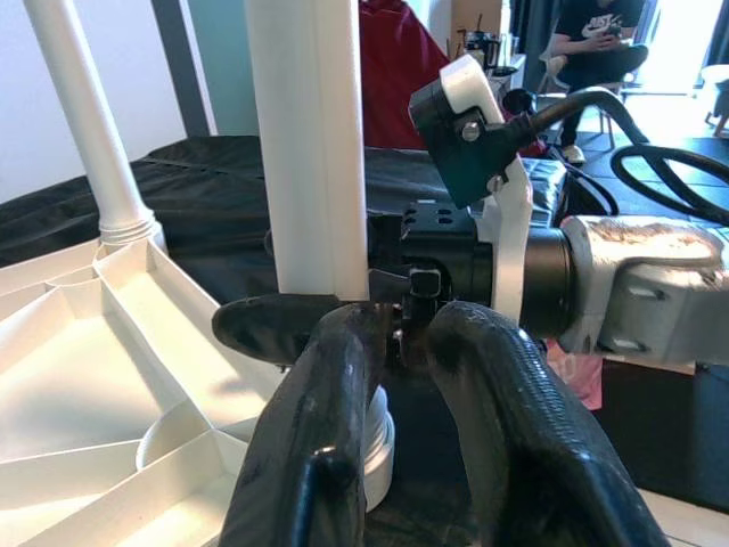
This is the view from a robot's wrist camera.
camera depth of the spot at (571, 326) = 17.5 cm
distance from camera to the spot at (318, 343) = 7.6 cm
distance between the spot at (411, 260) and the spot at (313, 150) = 5.7 cm
